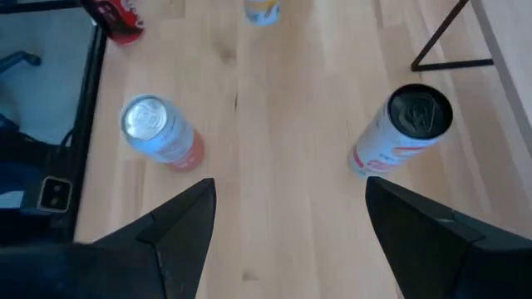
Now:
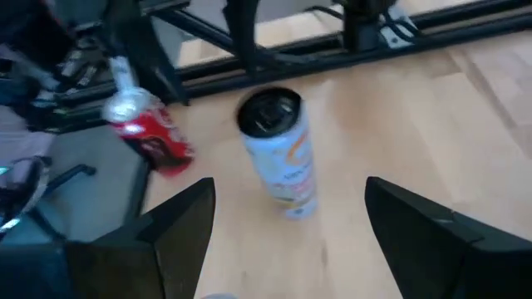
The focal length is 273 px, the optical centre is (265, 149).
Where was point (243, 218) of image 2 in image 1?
[183, 77]
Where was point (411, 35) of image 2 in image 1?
out of view
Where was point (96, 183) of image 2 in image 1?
[43, 74]
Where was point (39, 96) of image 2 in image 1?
out of view
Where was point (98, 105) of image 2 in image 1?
out of view
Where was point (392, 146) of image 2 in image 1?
[300, 33]
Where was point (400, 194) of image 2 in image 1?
on the gripper
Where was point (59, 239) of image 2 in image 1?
[10, 126]
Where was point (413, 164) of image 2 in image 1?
[310, 47]
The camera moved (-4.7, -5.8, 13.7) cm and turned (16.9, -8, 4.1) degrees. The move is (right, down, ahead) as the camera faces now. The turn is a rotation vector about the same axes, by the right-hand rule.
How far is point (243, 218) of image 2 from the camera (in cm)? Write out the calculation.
In image 1: (183, 77)
Lens distortion: small
With the camera's turn undone = (183, 77) rotated by (-16.9, 8, -4.1) degrees = (223, 164)
Disparity in y = 164 - 218 = -54 px
Pixels from centre = 164 - 149 = 15 px
Depth = (focal length · move down - pixels from centre · move ahead) / disparity = (273 · (-5.8) - 15 · 13.7) / (-54) = (-1583.4 - 205.5) / (-54) = -1788.9 / (-54) = 33.1 cm
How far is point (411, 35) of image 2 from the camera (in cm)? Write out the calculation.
In image 1: out of view, so can't triangulate
Depth by eye ≈ 41.8 cm
